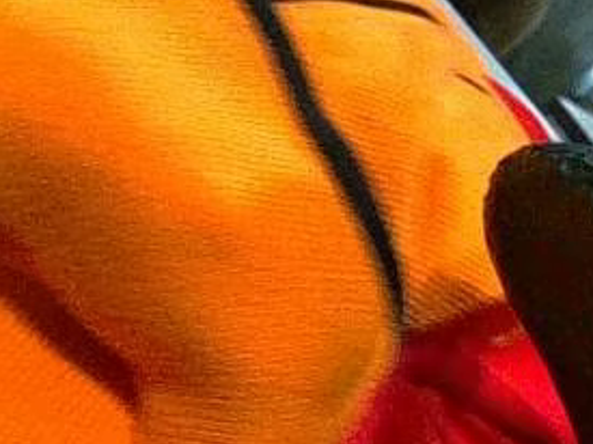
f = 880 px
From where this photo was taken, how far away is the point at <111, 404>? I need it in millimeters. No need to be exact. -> 113 millimetres
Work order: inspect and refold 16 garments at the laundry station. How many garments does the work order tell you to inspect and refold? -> The work order calls for 16 garments.
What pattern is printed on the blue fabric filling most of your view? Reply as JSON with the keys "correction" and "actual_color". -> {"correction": "The fabric filling most of the view is not blue, and no printed pattern is visible on it.", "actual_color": "orange"}
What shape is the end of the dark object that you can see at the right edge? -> Its end is rounded.
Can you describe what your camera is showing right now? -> I see a close-up of bright orange, finely ribbed fabric that fills most of the view, with a dark line running down across it. There is a red area at the lower right, and a dark rounded object comes in from the right edge.
